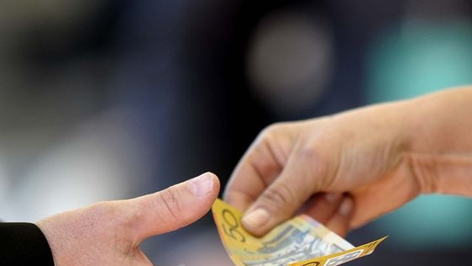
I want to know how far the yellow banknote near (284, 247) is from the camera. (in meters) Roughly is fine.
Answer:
about 0.77 m
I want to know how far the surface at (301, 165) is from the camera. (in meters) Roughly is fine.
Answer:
about 0.81 m
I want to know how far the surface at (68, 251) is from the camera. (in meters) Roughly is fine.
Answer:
about 0.62 m
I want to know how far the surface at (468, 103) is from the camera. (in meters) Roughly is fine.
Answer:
about 0.83 m
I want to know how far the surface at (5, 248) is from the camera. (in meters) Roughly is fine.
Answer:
about 0.61 m
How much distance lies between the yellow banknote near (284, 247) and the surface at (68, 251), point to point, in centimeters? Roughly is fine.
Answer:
about 19 cm
